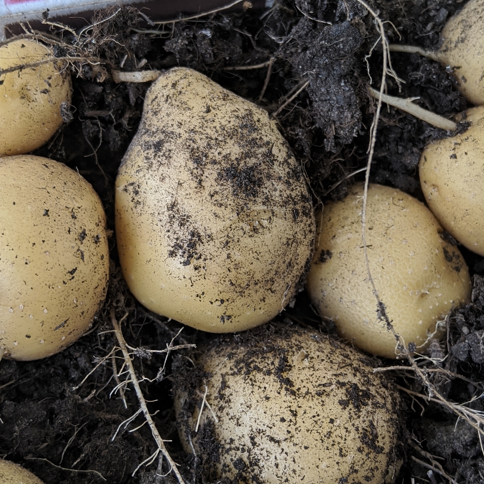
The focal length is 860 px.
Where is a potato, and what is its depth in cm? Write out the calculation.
Location: (210, 207)
Endpoints: (181, 67), (235, 330)
Apparent size = √((235 - 181)² + (330 - 67)²) = 268 px
Actual size ≈ 4.5 cm
Depth = focal length · actual size / apparent size = 860 · 4.5 / 268 = 14.4 cm
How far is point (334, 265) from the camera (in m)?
0.159
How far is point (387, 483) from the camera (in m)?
0.148
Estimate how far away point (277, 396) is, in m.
0.145
